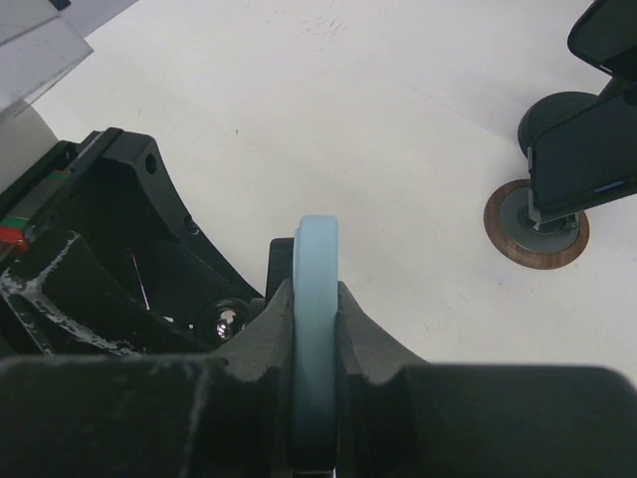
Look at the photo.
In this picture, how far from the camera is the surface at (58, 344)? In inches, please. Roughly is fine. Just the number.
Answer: 4
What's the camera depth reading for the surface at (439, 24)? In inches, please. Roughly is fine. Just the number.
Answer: 19
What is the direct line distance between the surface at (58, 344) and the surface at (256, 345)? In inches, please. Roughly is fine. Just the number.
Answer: 3
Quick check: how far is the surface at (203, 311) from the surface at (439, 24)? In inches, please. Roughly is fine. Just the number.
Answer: 20
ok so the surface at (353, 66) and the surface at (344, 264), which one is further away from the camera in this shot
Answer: surface at (353, 66)
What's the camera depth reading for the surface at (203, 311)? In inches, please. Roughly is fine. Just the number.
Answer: 6
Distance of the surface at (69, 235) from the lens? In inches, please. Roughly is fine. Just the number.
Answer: 4
